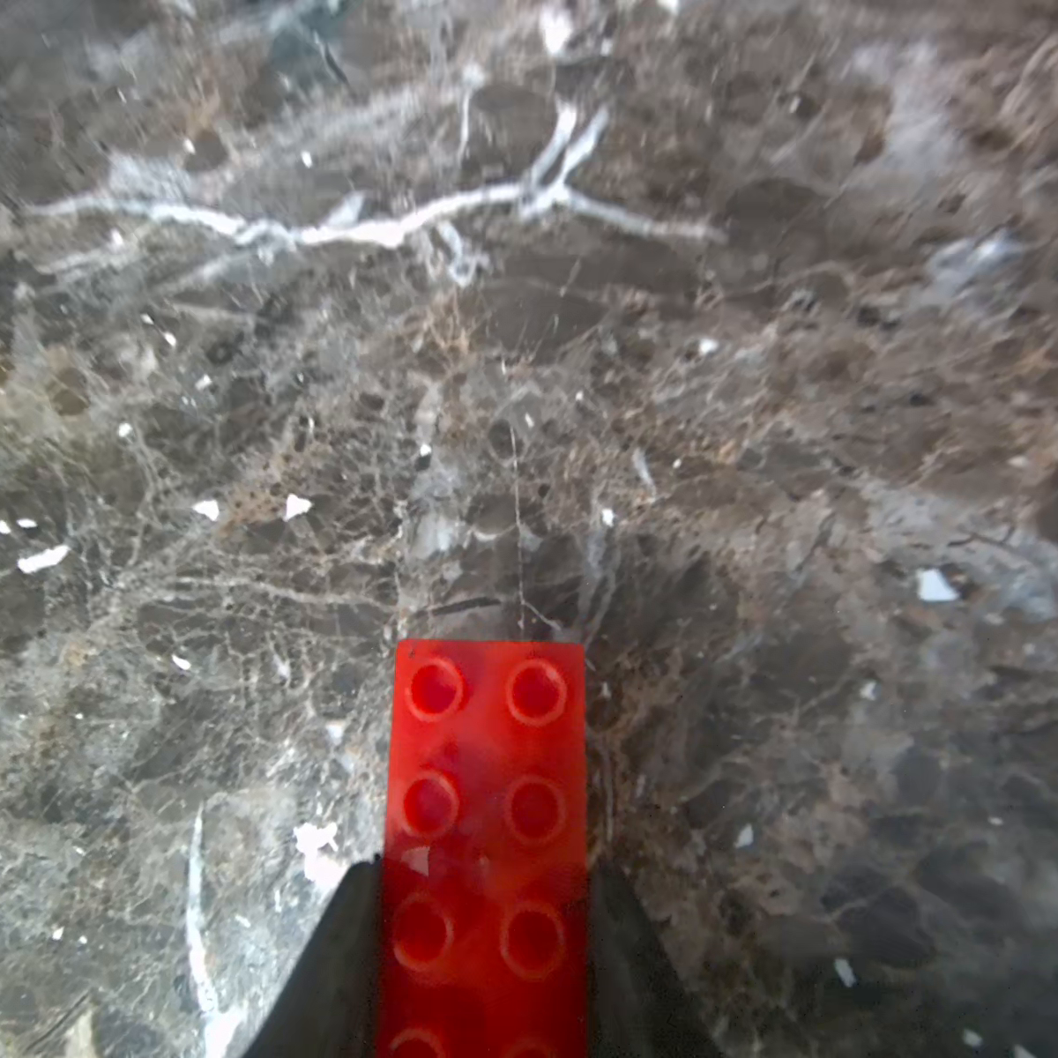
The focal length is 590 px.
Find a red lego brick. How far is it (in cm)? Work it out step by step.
Position in the image: (482, 890)
Opposite edges: (384, 849), (585, 850)
Size in pixels = √((585 - 384)² + (850 - 849)²) = 201 px
True size ≈ 3.0 cm
Distance from the camera = focal length · true size / size in pixels = 590 · 3.0 / 201 = 8.8 cm
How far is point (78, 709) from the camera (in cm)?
16.8
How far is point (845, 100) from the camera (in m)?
0.14
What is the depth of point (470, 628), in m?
0.14
